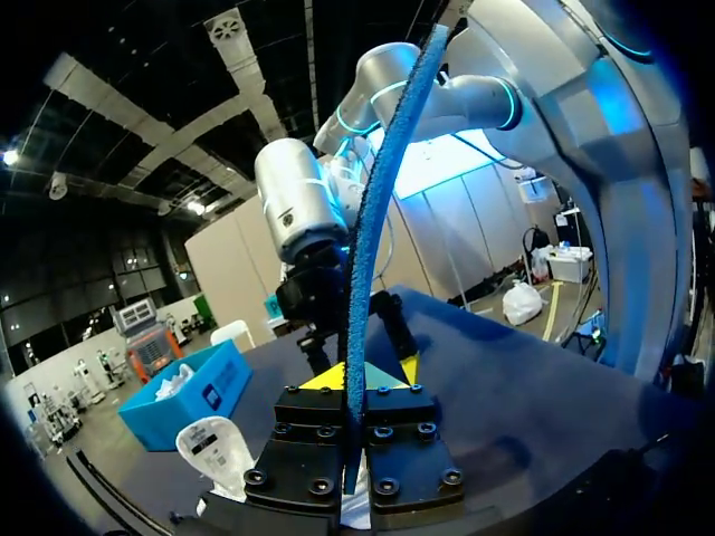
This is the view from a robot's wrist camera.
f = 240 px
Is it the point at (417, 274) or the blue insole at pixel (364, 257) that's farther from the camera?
the point at (417, 274)
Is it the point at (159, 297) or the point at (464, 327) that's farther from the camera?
the point at (159, 297)
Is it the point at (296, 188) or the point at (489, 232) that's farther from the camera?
the point at (489, 232)
